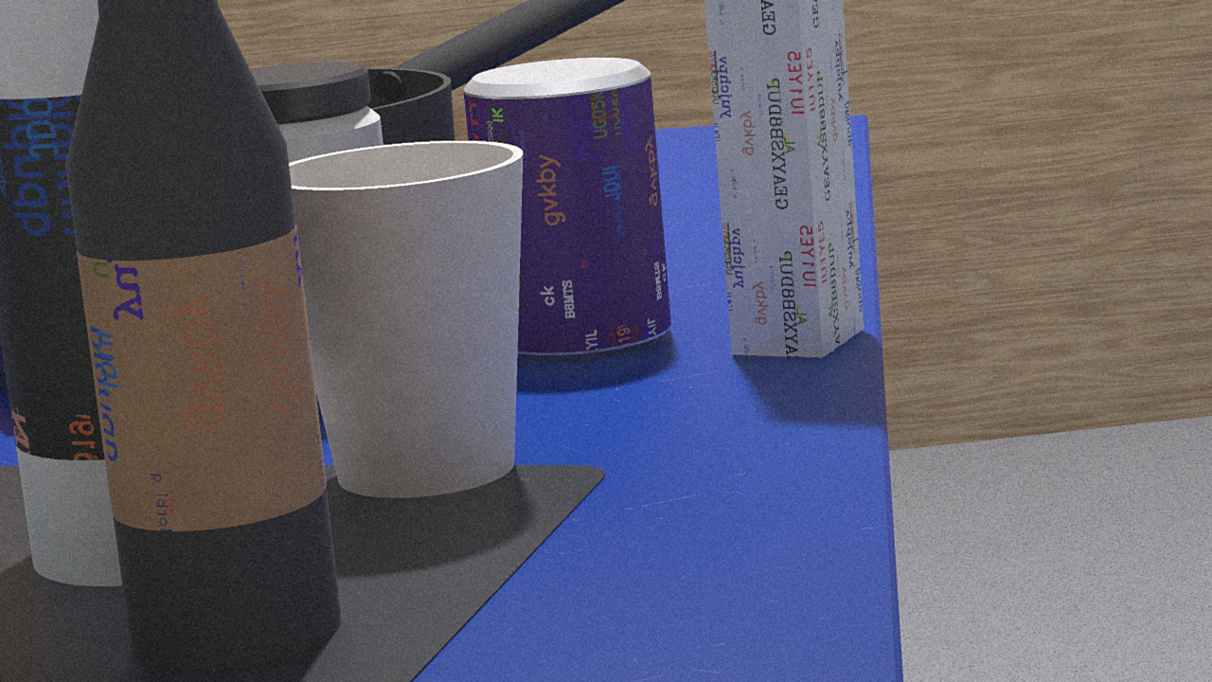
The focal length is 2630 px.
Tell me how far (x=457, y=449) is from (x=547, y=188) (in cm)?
17.6

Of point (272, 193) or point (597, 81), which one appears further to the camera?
point (597, 81)

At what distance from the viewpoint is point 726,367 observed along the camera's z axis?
1.000 meters

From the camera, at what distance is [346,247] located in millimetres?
838

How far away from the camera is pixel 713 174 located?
4.618 ft

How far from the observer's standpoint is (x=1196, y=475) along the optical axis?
11.204ft

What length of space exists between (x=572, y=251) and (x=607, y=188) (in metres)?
0.028

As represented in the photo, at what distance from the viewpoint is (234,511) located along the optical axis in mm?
712

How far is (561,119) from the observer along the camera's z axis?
3.293ft

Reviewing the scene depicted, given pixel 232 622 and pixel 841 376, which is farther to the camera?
pixel 841 376

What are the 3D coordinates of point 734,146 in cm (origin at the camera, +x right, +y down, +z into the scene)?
(4.8, -7.3, 99.4)

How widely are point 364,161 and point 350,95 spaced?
0.074m

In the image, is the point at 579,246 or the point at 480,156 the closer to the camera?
the point at 480,156

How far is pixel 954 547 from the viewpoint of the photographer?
321.3 centimetres

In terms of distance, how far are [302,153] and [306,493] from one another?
0.264 metres

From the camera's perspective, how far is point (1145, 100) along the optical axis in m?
3.563

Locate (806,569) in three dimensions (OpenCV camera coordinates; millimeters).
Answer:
(58, 66, 763)

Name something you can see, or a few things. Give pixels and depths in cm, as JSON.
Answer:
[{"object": "cup", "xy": [414, 311], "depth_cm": 84.3}]
